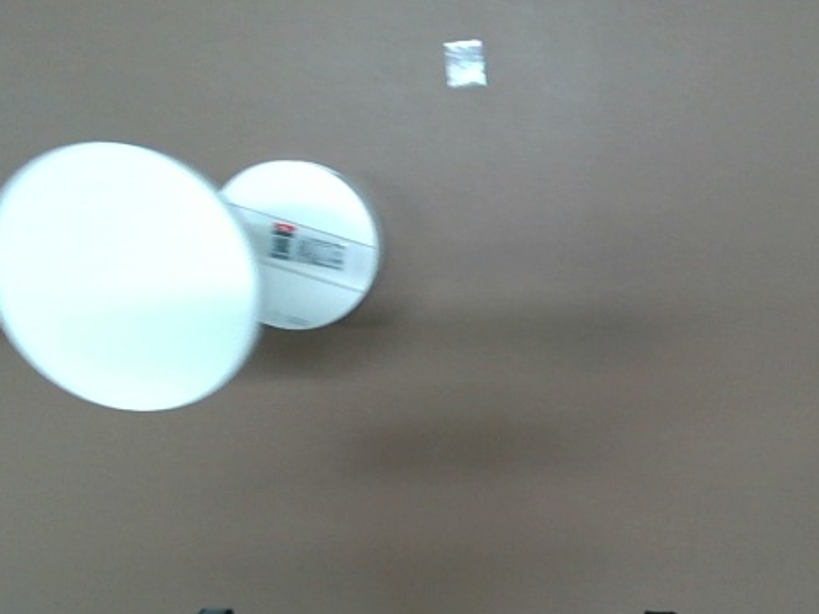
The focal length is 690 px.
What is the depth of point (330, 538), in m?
0.582
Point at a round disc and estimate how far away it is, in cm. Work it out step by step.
Location: (125, 287)
Endpoints: (121, 145), (121, 408)
Size in pixels = 408 - 145 = 263 px
Physical size ≈ 11.5 cm
Distance = focal length * physical size / size in pixels = 690 * 11.5 / 263 = 30.2 cm
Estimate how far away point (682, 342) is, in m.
0.543
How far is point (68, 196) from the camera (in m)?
0.286
